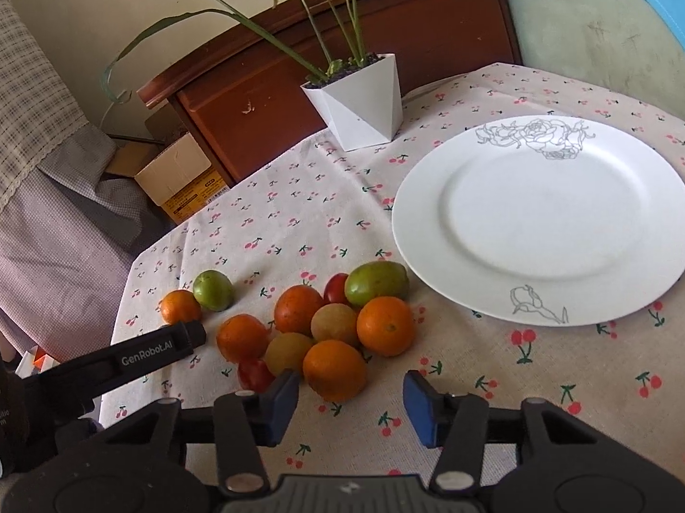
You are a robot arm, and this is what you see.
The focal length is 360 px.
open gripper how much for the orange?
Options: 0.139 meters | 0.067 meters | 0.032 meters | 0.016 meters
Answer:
0.032 meters
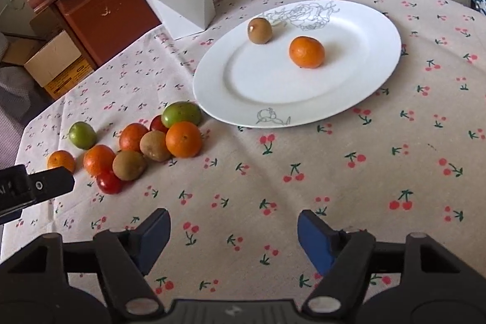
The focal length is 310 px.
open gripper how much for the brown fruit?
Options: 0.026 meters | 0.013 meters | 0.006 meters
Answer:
0.026 meters
